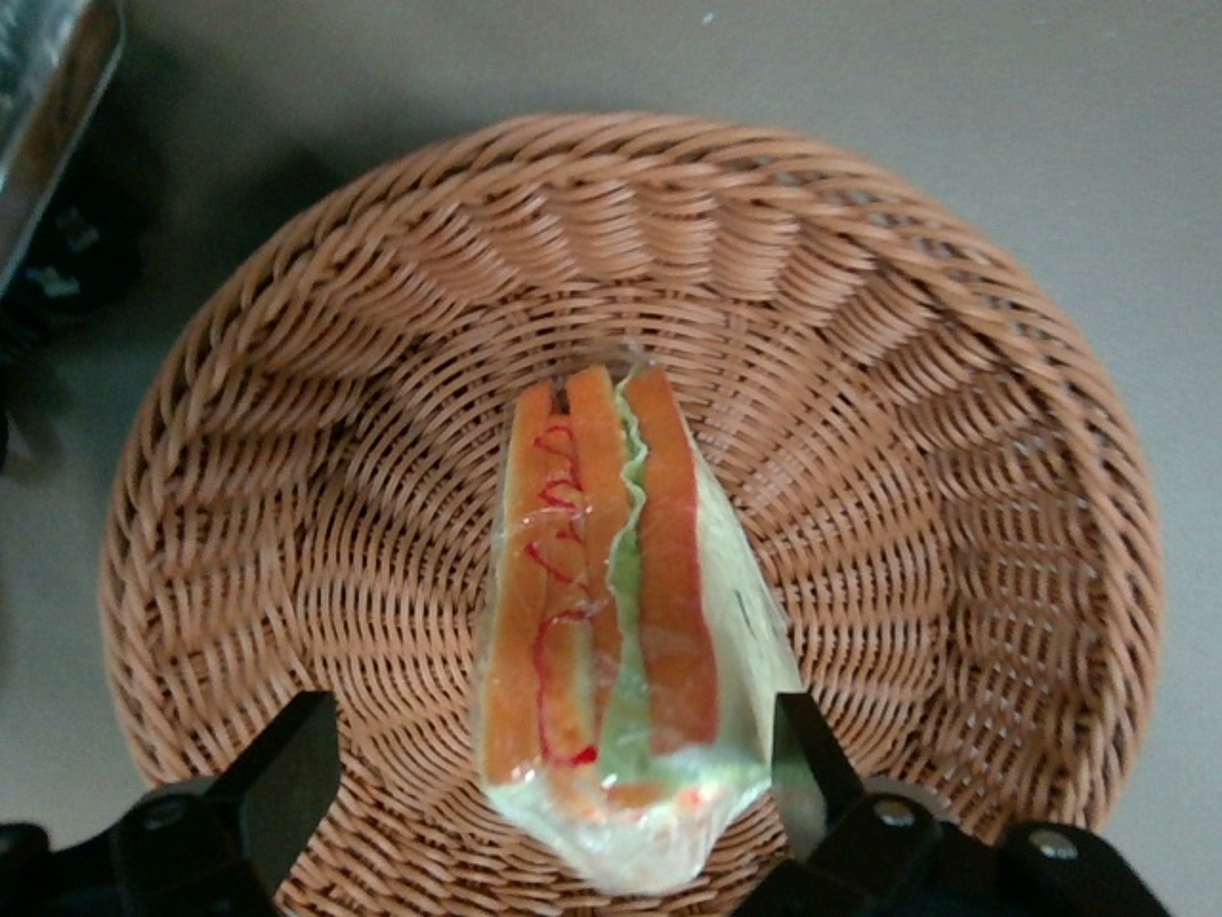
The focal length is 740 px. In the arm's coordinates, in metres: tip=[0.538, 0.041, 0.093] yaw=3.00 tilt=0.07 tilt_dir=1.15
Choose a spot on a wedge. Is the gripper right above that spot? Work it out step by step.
Wedge: at (608, 612)
Where the gripper would land: (561, 705)
Error right in the image ≈ 0.011 m
Error up in the image ≈ 0.029 m
Image right, in the arm's axes = (cos(yaw), sin(yaw)) = (cos(3.00), sin(3.00)) = (-0.990, 0.141)
Image up, in the arm's axes = (-sin(yaw), cos(yaw)) = (-0.141, -0.990)
Move = error right * image right + error up * image up = 0.011 * (-0.990, 0.141) + 0.029 * (-0.141, -0.990) = (-0.015, -0.027) m
Goal = tip + move = (0.538, 0.041) + (-0.015, -0.027) = (0.523, 0.014) m
Distance to move = sqrt((-0.015)^2 + (-0.027)^2) = 0.031 m
Lined up (within 0.02 m)? 0.031 >= 0.02, so no
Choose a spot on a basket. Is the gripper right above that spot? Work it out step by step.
Basket: at (917, 383)
Where the gripper would land: (561, 705)
Error right in the image ≈ 0.098 m
Error up in the image ≈ 0.062 m
Image right, in the arm's axes = (cos(yaw), sin(yaw)) = (cos(3.00), sin(3.00)) = (-0.990, 0.141)
Image up, in the arm's axes = (-sin(yaw), cos(yaw)) = (-0.141, -0.990)
Move = error right * image right + error up * image up = 0.098 * (-0.990, 0.141) + 0.062 * (-0.141, -0.990) = (-0.106, -0.048) m
Goal = tip + move = (0.538, 0.041) + (-0.106, -0.048) = (0.432, -0.007) m
Distance to move = sqrt((-0.106)^2 + (-0.048)^2) = 0.116 m
Lined up (within 0.02 m)? 0.116 >= 0.02, so no
